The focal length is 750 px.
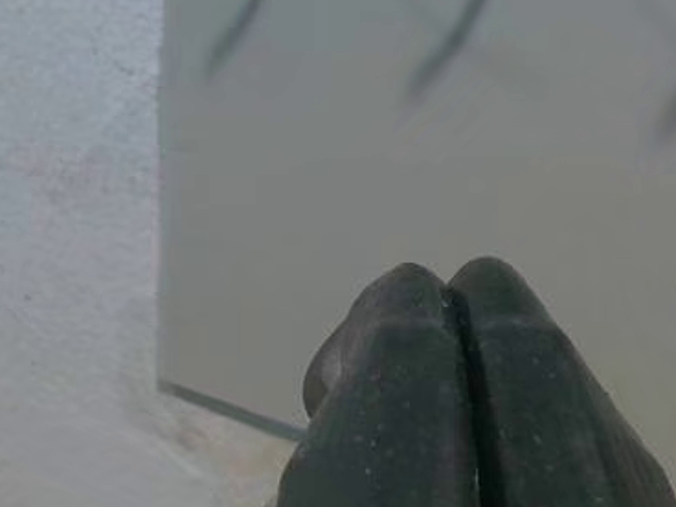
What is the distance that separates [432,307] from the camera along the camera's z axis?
3.18 inches

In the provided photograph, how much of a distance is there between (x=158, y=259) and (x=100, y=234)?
2.7cm

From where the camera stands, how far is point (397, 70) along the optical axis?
189 millimetres

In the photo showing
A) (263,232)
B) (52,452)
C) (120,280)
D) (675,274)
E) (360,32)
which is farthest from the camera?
(52,452)

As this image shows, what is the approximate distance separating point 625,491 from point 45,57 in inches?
9.63

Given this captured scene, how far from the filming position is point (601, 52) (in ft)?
0.53

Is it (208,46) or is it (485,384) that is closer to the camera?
(485,384)

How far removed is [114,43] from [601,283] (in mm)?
165

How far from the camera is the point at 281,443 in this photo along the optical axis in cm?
24.4

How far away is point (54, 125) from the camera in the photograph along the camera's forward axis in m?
0.26

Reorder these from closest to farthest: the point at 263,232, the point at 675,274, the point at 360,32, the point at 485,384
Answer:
the point at 485,384
the point at 675,274
the point at 360,32
the point at 263,232

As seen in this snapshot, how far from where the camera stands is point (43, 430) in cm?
30.5

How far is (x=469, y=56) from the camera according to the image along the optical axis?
17.8 centimetres

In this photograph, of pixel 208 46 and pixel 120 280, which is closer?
pixel 208 46

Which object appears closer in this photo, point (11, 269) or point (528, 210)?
point (528, 210)

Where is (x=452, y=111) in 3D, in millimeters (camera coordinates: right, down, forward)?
(29, -36, 184)

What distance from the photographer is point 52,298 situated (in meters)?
0.28

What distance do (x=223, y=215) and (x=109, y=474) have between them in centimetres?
12.7

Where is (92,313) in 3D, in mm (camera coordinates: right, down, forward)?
(-89, 22, 273)

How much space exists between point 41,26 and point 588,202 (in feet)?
0.62

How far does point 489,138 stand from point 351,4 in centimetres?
5.1

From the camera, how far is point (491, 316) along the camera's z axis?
79 mm

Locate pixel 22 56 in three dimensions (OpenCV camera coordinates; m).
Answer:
(-0.108, -0.068, 0.259)
